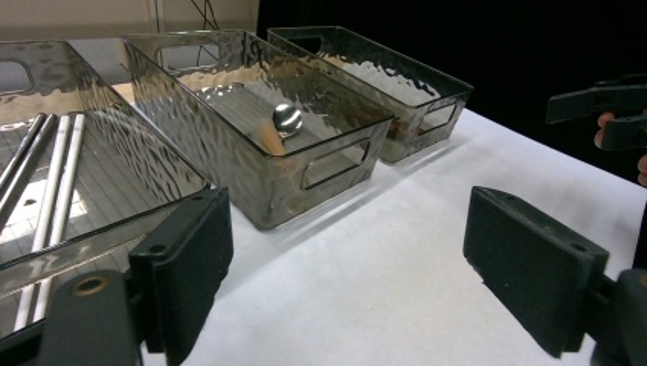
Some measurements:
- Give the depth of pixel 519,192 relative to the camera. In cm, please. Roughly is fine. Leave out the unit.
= 40
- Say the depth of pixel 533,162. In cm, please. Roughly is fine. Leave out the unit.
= 47
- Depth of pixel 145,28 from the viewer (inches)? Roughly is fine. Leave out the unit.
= 53
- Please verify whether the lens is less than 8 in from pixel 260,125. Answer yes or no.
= No.
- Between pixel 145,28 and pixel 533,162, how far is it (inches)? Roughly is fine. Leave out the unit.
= 58
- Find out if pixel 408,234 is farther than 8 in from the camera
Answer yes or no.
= Yes.
